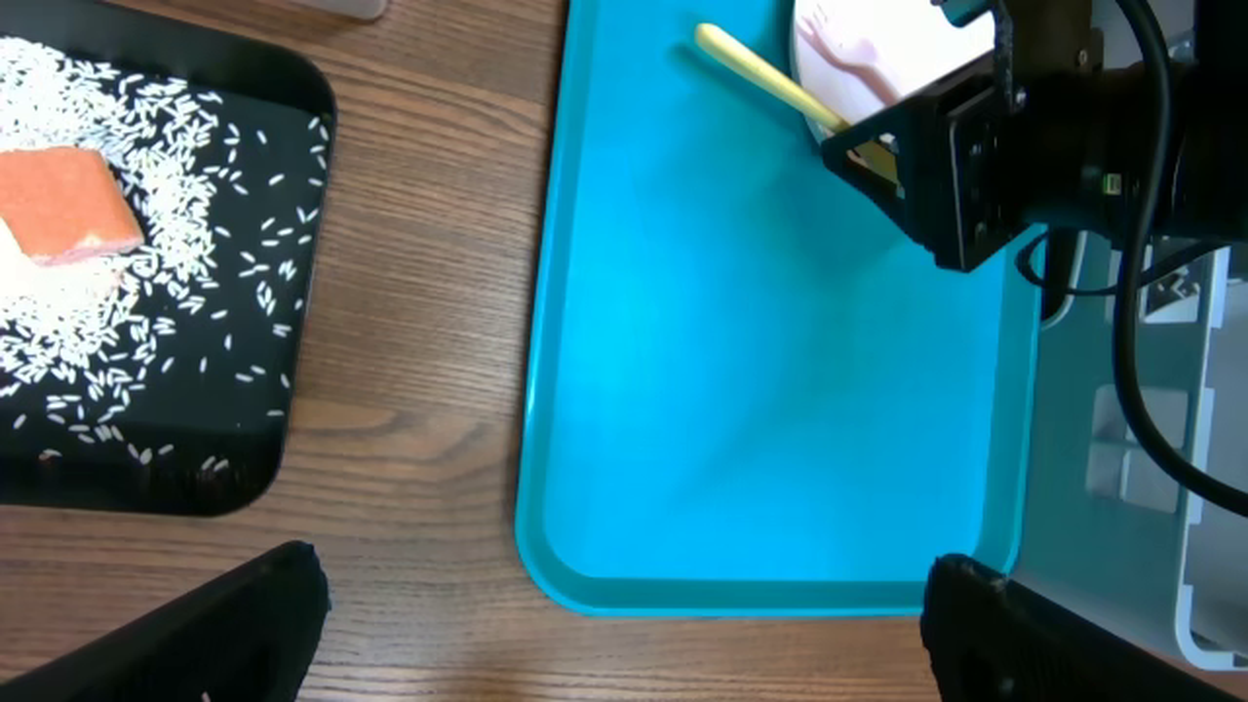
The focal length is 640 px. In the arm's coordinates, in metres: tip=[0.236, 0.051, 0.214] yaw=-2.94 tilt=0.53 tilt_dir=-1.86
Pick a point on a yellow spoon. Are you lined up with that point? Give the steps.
Yellow spoon: pixel (726, 49)
Going straight down, the gripper lands at: (500, 424)
Gap right in the picture ≈ 0.111 m
Gap up in the picture ≈ 0.192 m
Picture right, in the arm's axes = (cos(yaw), sin(yaw)) = (cos(-2.94), sin(-2.94)) = (-0.980, -0.200)
Picture up, in the arm's axes = (-sin(yaw), cos(yaw)) = (0.200, -0.980)
Move = gap right · picture right + gap up · picture up = 0.111 · (-0.980, -0.200) + 0.192 · (0.200, -0.980) = (-0.070, -0.210) m
Goal = tip + move = (0.236, 0.051) + (-0.070, -0.210) = (0.166, -0.159) m
Length of the move = √((-0.070)² + (-0.210)²) = 0.221 m
Lined up (within 0.02 m)? 0.221 ≥ 0.02, so no
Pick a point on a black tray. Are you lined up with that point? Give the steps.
Black tray: pixel (205, 412)
Going straight down, the gripper lands at: (500, 424)
Gap right in the picture ≈ -0.127 m
Gap up in the picture ≈ 0.008 m
Picture right, in the arm's axes = (cos(yaw), sin(yaw)) = (cos(-2.94), sin(-2.94)) = (-0.980, -0.200)
Picture up, in the arm's axes = (-sin(yaw), cos(yaw)) = (0.200, -0.980)
Move = gap right · picture right + gap up · picture up = -0.127 · (-0.980, -0.200) + 0.008 · (0.200, -0.980) = (0.126, 0.018) m
Goal = tip + move = (0.236, 0.051) + (0.126, 0.018) = (0.362, 0.069) m
Length of the move = √(0.126² + 0.018²) = 0.127 m
Lined up (within 0.02 m)? 0.127 ≥ 0.02, so no
